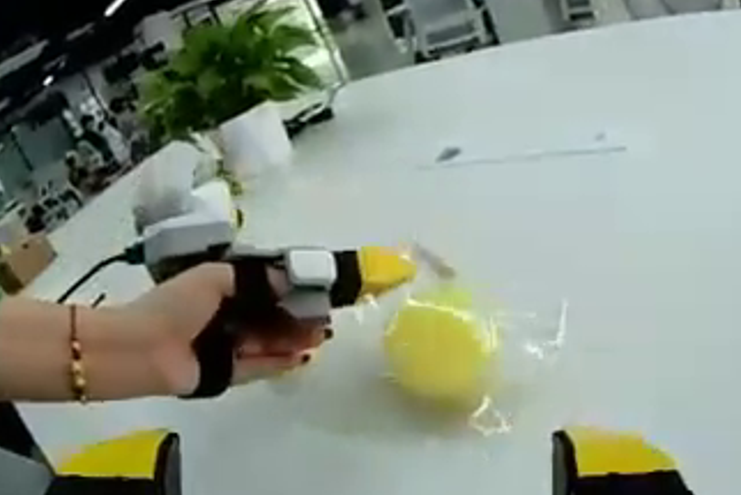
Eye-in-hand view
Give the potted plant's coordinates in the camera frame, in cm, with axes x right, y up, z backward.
(-25.8, 26.7, -82.6)
